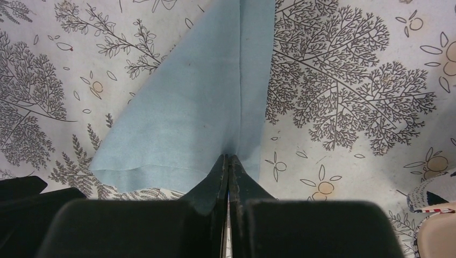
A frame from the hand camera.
To bring the tool in line with the light blue cloth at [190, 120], nudge it left.
Looking down the gripper's axis, the fingertips are behind the light blue cloth by 1.8 centimeters.
